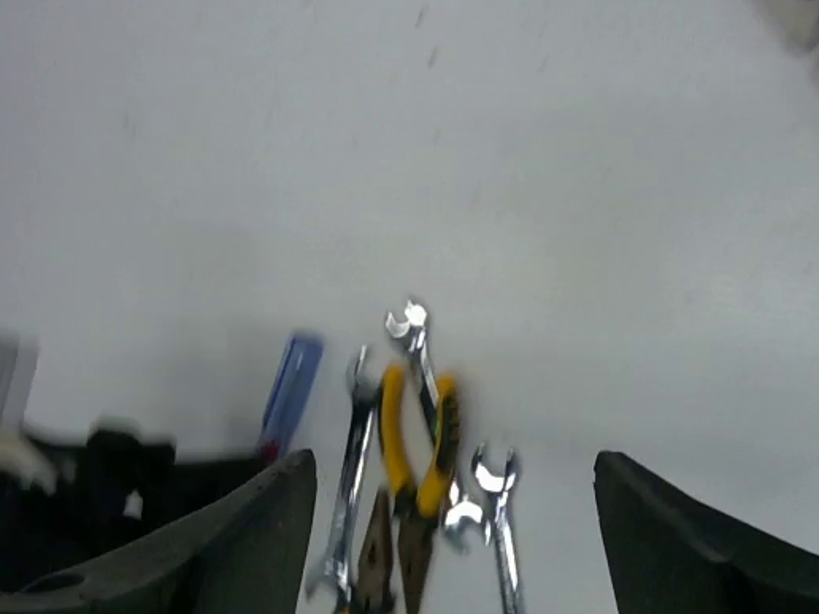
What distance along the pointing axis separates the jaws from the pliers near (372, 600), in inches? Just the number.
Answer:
2.9
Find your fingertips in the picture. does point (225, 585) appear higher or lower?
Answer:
lower
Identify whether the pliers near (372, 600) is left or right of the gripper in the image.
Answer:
left
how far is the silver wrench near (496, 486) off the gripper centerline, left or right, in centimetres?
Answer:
right by 2.2
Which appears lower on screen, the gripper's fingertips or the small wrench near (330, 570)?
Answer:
the small wrench near (330, 570)
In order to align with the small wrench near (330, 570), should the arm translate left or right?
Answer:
left
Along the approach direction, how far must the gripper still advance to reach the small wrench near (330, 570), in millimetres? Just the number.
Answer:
97
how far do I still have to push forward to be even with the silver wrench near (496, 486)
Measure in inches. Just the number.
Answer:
4.4
